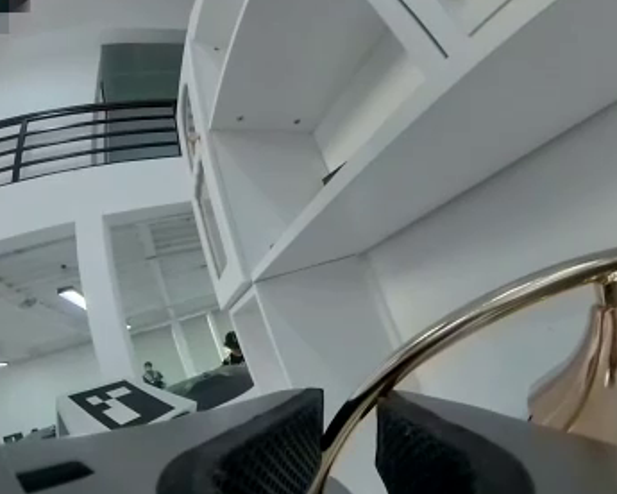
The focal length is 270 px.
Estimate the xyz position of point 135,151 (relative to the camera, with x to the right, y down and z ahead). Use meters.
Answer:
(-1.684, -0.912, 2.380)

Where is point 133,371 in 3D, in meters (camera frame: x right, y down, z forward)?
(-1.189, 0.801, 1.586)

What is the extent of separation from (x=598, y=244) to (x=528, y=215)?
0.307 ft

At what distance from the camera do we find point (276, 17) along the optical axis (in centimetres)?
33.3

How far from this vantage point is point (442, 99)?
12.3 centimetres

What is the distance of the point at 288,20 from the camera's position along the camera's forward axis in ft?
1.13

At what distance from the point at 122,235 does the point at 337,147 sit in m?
2.55

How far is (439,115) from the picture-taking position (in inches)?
5.42

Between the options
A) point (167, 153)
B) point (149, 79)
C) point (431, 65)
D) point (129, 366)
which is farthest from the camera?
point (149, 79)

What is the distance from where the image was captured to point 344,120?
1.744ft

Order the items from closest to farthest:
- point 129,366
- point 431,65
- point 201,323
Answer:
1. point 431,65
2. point 129,366
3. point 201,323

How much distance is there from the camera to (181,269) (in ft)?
12.37

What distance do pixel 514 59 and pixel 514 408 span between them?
0.47 meters

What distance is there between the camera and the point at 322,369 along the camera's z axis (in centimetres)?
44.1

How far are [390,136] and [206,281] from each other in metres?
4.60

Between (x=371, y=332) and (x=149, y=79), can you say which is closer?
(x=371, y=332)

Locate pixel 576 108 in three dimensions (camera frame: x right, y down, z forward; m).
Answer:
(0.244, -0.136, 0.162)

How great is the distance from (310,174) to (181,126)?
0.49 metres

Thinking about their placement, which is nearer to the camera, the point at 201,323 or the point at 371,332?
the point at 371,332

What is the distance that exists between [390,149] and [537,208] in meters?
0.25

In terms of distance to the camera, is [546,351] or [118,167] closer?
[546,351]

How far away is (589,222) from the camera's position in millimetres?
208

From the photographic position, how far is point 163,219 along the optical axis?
2.30 m
